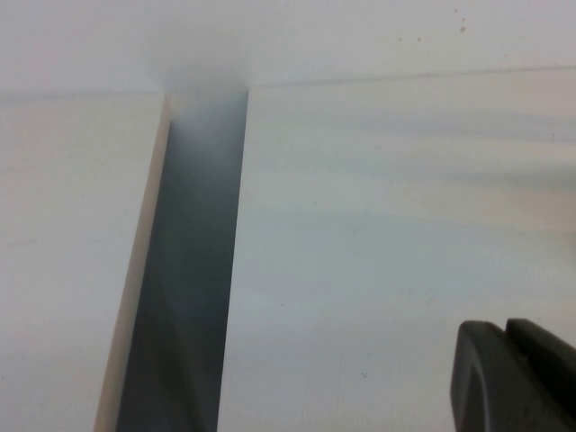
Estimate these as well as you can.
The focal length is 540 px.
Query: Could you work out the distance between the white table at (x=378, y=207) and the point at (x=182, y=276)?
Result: around 42.9 centimetres
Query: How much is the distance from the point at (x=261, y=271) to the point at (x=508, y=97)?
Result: around 34.0 centimetres
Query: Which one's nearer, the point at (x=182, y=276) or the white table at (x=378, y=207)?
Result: the white table at (x=378, y=207)
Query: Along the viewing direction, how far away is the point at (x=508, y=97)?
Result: around 55.5 centimetres
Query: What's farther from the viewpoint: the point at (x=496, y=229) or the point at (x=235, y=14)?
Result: the point at (x=235, y=14)
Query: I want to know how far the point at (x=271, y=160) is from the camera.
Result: around 49.5 centimetres
